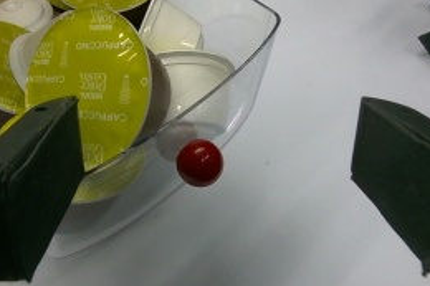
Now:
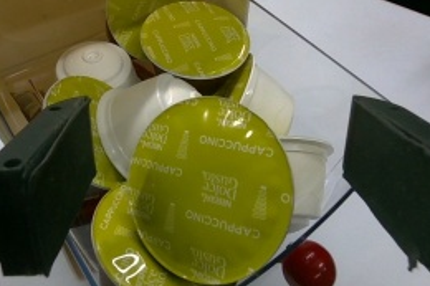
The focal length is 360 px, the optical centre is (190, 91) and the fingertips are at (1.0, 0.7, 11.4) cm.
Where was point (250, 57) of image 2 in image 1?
out of view
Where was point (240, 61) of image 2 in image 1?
out of view
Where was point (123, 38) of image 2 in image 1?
out of view
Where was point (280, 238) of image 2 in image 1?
[141, 117]
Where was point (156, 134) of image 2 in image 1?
[44, 52]
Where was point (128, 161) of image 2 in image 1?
[27, 82]
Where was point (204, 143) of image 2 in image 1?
[79, 48]
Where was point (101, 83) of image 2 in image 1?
[20, 28]
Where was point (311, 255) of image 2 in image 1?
[200, 150]
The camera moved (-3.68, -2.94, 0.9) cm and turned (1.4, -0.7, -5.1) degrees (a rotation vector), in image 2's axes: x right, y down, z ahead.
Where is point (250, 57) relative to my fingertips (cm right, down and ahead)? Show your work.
Same point in image 1: out of view, so can't triangulate
Depth ~ 16.5 cm
Right of the camera = (x - centre x) * depth / focal length = (250 - 190) * 16.5 / 360 = 2.8 cm
Down from the camera = (y - centre y) * depth / focal length = (57 - 91) * 16.5 / 360 = -1.6 cm
Offset = (right, down, depth) - fingertips = (2.8, -1.6, 16.5) - (1.0, 0.7, 11.4) = (1.8, -2.3, 5.1) cm
Would the fingertips close on that exact spot? no
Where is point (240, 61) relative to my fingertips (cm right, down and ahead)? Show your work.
Same point in image 1: out of view, so can't triangulate
Depth ~ 16.5 cm
Right of the camera = (x - centre x) * depth / focal length = (240 - 190) * 16.5 / 360 = 2.3 cm
Down from the camera = (y - centre y) * depth / focal length = (61 - 91) * 16.5 / 360 = -1.4 cm
Offset = (right, down, depth) - fingertips = (2.3, -1.4, 16.5) - (1.0, 0.7, 11.4) = (1.3, -2.1, 5.1) cm
Would the fingertips close on that exact spot? no
